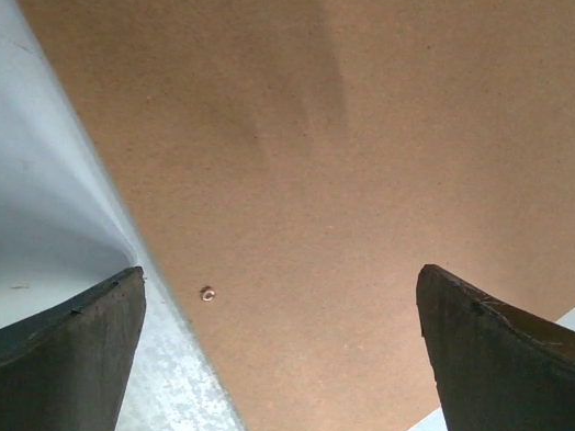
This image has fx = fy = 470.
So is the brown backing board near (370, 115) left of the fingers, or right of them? right
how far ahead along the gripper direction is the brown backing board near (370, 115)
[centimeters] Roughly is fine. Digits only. 5
